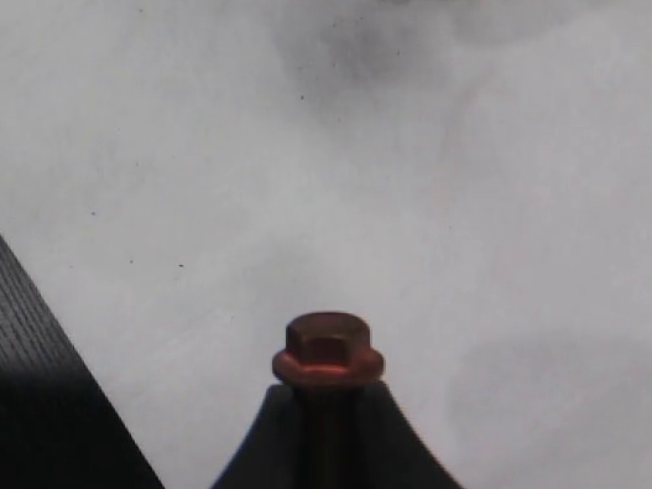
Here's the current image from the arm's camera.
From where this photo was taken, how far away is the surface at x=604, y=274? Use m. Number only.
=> 0.322
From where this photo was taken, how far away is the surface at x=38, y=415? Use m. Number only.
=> 0.281
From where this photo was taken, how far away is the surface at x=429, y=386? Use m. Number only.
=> 0.304
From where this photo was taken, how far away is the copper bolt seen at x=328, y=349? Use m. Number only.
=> 0.097
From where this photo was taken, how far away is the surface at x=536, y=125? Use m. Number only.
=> 0.330
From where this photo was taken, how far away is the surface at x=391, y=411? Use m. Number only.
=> 0.102
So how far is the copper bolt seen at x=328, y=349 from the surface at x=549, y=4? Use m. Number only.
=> 0.312
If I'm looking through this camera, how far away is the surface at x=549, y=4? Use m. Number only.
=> 0.341
